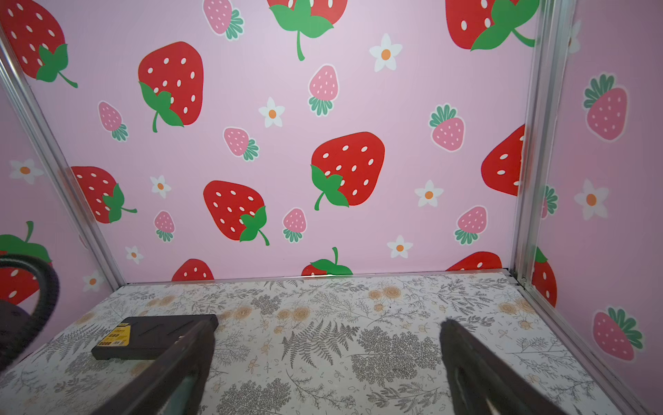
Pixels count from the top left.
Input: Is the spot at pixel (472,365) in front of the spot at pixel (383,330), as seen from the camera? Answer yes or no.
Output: yes
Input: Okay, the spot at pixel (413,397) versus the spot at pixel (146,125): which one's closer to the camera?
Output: the spot at pixel (413,397)
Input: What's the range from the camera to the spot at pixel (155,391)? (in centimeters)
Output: about 6.4 cm
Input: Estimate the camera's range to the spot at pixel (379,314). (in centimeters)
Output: about 49.5 cm
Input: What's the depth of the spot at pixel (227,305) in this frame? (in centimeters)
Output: about 59.7 cm
